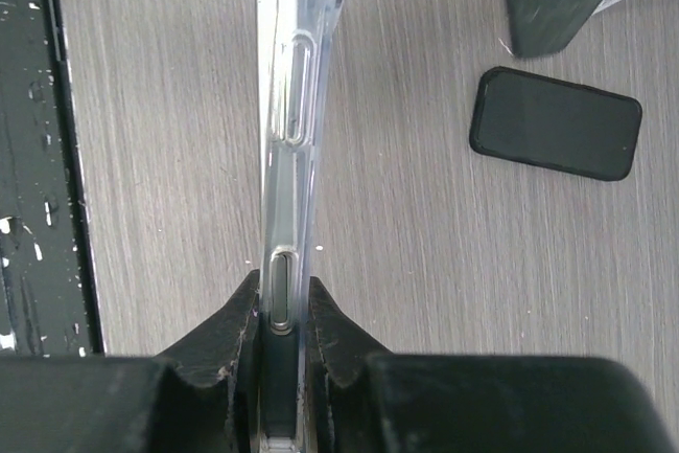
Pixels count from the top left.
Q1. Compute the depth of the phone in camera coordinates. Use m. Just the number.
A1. 0.394

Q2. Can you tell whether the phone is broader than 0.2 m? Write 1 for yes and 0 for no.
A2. 0

